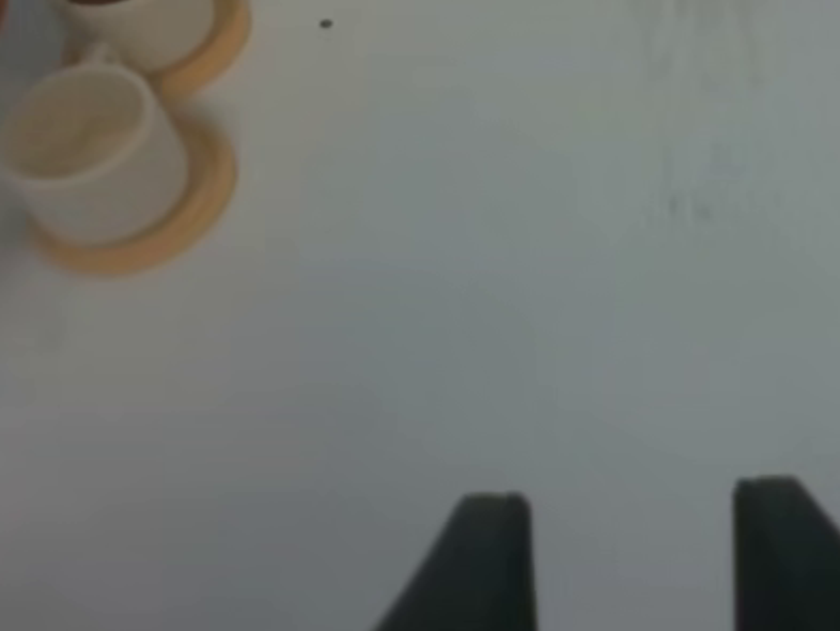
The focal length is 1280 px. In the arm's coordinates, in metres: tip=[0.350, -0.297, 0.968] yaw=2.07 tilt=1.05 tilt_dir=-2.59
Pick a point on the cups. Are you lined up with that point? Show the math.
Cups: pixel (88, 140)
Going straight down, the gripper lands: below the image
Error right in the image ≈ -0.209 m
Error up in the image ≈ 0.277 m
Image right, in the arm's axes = (cos(yaw), sin(yaw)) = (cos(2.07), sin(2.07)) = (-0.479, 0.878)
Image up, in the arm's axes = (-sin(yaw), cos(yaw)) = (-0.878, -0.479)
Move = error right × image right + error up × image up = -0.209 × (-0.479, 0.878) + 0.277 × (-0.878, -0.479) = (-0.143, -0.316) m
Target = tip + move = (0.350, -0.297) + (-0.143, -0.316) = (0.207, -0.613) m
Distance to move = √((-0.143)² + (-0.316)²) = 0.347 m
Lined up (within 0.02 m)? 0.347 ≥ 0.02, so no
